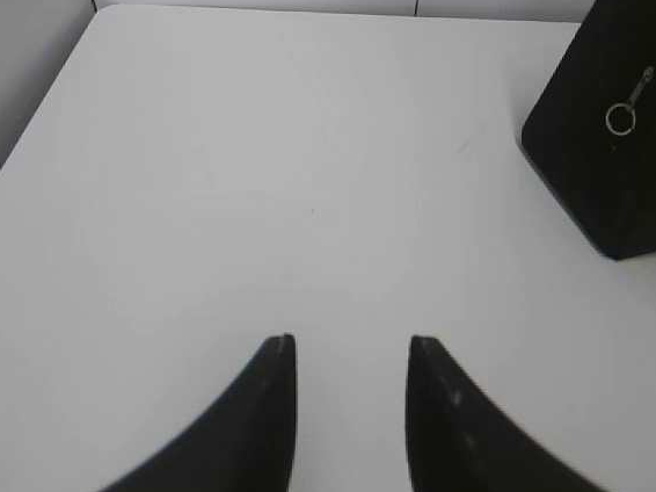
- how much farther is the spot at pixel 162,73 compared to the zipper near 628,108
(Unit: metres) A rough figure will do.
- 0.18 m
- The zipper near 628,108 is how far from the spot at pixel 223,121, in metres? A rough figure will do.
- 0.33 m
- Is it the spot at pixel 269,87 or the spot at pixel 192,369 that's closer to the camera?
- The spot at pixel 192,369
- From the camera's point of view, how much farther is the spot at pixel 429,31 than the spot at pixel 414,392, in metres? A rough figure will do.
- 0.51 m
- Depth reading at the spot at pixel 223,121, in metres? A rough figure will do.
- 0.52 m
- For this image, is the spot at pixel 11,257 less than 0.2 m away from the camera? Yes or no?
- No
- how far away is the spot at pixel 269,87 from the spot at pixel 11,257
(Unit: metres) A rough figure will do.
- 0.27 m
